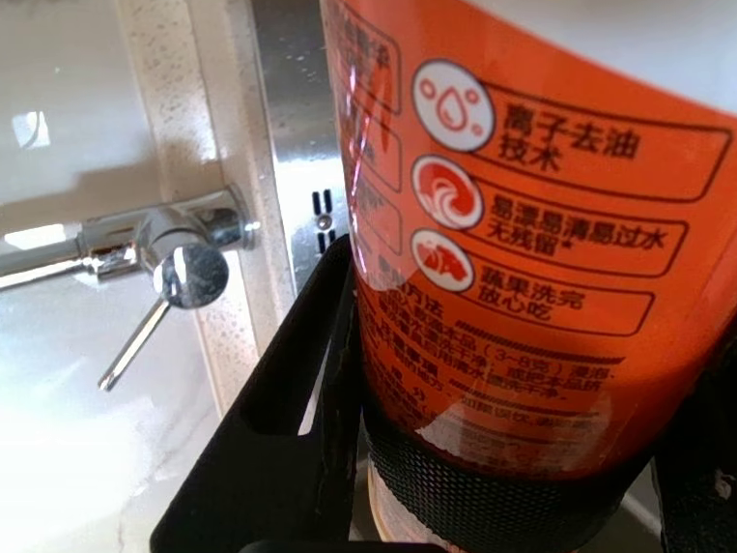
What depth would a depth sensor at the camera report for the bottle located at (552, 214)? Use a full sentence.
The picture puts the bottle located at (552, 214) at a depth of 4.8 centimeters.
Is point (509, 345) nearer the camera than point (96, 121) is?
Yep
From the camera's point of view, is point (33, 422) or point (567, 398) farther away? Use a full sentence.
Out of point (567, 398) and point (33, 422), the one further from the camera is point (33, 422).
